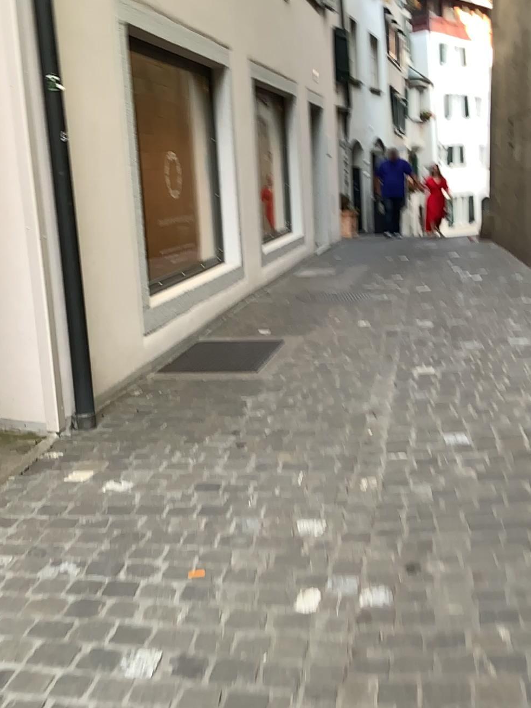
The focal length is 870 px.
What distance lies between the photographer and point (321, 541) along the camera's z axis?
2865 mm

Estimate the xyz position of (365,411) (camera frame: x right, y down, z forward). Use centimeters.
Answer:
(49, 28, 424)

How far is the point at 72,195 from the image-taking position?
414cm

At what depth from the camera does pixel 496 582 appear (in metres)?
2.51

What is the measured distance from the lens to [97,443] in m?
4.00

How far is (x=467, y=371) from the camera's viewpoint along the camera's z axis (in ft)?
15.6

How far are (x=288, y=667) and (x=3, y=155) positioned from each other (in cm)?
270

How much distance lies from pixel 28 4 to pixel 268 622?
285 centimetres

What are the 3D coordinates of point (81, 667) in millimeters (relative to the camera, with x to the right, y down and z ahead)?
(-455, 773, 2217)

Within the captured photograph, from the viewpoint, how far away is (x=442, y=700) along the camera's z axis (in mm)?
2022

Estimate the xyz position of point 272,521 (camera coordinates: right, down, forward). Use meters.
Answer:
(0.02, 0.57, 3.04)

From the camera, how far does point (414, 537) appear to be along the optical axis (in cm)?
284

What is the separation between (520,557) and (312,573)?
62 cm

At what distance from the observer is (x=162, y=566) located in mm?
2734

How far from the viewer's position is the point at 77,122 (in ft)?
14.1
